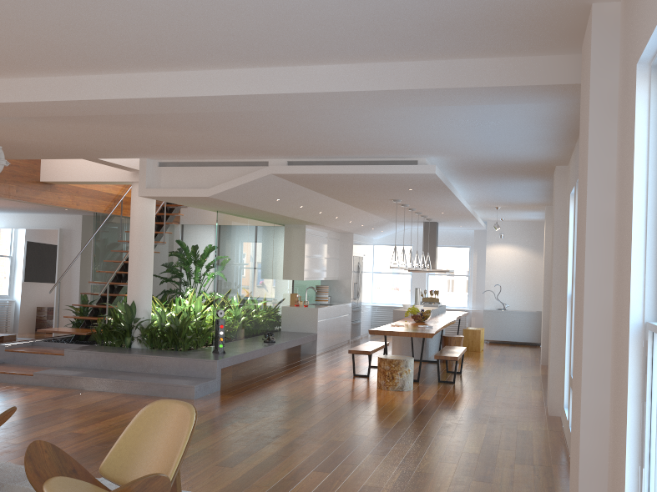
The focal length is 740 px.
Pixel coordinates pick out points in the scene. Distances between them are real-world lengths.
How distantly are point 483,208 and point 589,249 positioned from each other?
1031cm

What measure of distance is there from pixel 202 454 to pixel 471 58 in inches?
141

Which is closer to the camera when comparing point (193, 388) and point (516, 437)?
point (516, 437)

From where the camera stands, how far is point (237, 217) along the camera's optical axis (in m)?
11.1

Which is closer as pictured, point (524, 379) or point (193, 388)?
point (193, 388)

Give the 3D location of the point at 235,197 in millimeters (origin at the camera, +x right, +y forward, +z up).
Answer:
(-1097, 8757, 577)

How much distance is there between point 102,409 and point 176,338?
2217 mm

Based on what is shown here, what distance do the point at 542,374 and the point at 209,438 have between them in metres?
6.55

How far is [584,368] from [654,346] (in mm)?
733

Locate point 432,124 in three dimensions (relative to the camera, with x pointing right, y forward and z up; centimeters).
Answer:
(85, 605, 99)

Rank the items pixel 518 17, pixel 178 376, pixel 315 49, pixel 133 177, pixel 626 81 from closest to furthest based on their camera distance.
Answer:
pixel 626 81, pixel 518 17, pixel 315 49, pixel 178 376, pixel 133 177

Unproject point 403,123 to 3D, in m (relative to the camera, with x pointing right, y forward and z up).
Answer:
(0.61, 6.06, 1.00)

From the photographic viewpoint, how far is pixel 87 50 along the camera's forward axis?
15.0ft

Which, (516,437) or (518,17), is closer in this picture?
(518,17)

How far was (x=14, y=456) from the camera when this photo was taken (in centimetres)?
555

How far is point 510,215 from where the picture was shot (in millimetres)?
14952

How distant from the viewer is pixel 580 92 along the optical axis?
4.54 metres

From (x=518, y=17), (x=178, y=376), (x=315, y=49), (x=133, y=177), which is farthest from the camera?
(x=133, y=177)

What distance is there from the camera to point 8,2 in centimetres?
375

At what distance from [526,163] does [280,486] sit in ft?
15.1

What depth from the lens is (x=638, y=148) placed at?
2.87 m

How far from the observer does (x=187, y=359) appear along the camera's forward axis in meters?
8.85

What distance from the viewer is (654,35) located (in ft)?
8.32
